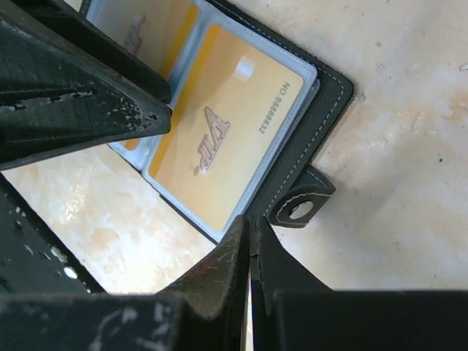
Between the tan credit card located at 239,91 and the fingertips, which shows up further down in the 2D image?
The fingertips
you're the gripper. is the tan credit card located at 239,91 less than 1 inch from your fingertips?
No
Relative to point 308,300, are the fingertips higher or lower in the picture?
Higher
